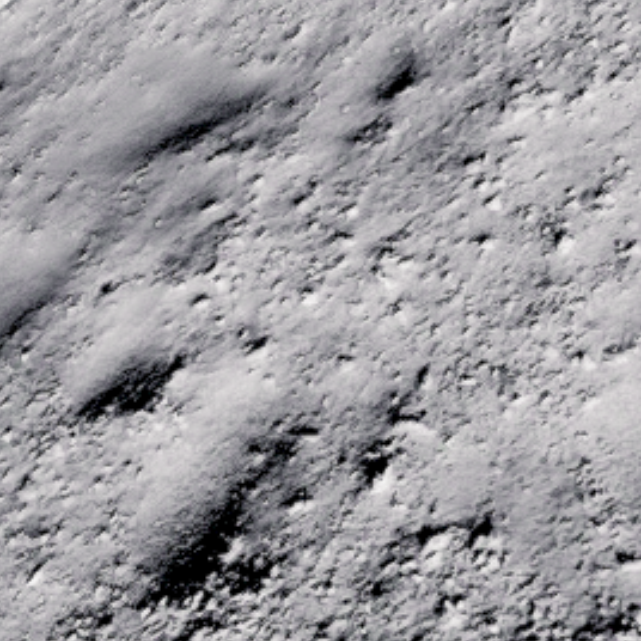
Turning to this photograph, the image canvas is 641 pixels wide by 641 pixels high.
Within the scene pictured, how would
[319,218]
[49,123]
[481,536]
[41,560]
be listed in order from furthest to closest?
[49,123]
[319,218]
[41,560]
[481,536]

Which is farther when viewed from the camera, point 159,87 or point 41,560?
point 159,87

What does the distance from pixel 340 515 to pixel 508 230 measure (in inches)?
60.4

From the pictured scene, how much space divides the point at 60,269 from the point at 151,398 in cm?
137

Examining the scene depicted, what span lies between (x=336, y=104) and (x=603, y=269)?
1.99m

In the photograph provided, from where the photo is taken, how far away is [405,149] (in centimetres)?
418

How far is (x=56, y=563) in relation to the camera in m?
3.70

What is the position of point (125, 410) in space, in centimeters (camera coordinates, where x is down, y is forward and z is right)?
(47, 401, -104)

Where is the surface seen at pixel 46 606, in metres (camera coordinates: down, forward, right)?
(1.34, 3.60, -1.30)

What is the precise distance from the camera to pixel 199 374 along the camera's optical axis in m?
3.95

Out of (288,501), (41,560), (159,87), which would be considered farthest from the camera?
(159,87)

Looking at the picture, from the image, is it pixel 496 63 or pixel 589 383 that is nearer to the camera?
pixel 589 383

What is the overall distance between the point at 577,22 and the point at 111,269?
3005mm

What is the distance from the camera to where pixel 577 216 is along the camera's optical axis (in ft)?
11.7

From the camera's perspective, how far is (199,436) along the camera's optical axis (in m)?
3.76

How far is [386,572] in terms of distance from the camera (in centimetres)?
310

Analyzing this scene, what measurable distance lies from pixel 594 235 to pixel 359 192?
1.24 metres

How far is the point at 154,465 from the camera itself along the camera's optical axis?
3.77 m

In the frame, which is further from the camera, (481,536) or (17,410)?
(17,410)

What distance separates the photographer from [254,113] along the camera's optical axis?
490 centimetres

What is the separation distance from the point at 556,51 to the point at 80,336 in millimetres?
3093

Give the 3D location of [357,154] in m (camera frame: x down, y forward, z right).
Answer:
(-0.95, 4.30, 0.20)

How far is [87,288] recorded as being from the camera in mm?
4619
